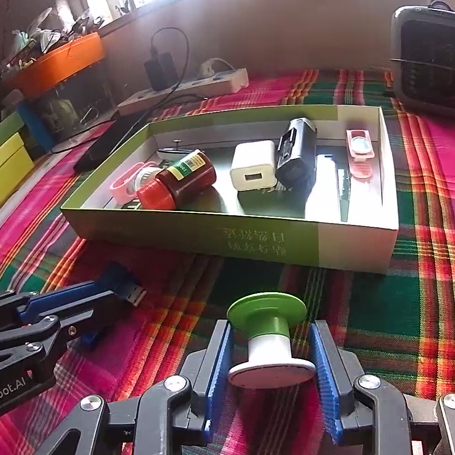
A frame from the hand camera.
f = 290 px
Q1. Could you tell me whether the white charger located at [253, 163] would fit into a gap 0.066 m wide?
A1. yes

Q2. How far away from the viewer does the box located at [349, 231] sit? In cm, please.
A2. 12.8 cm

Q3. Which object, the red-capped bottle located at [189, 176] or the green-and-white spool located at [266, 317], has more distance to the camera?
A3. the red-capped bottle

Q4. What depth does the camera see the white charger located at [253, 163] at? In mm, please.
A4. 196 mm

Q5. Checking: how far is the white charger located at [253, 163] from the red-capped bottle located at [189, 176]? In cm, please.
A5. 4.7 cm

